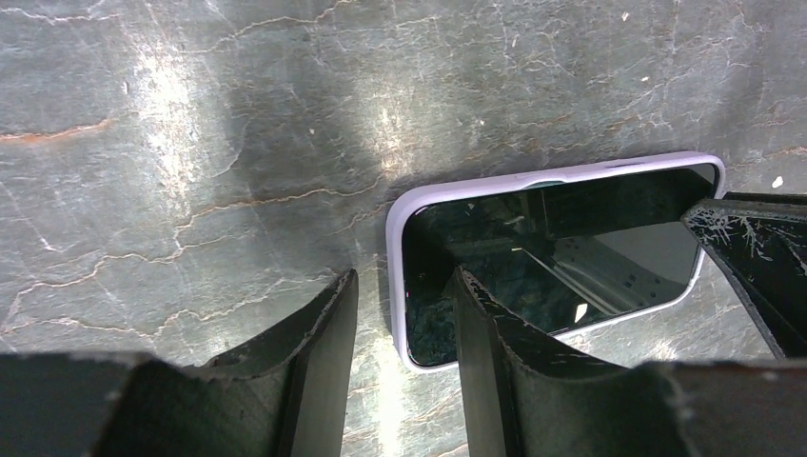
**Question:** Compute the distance along the gripper's forward axis from the finger tips to the case at (533, 177). (Unit: centimetres)
**Answer:** approximately 3cm

**Question:** Does aligning the hand with the case at (533, 177) involve moving right? Write 1 for yes and 0 for no.
**Answer:** 1

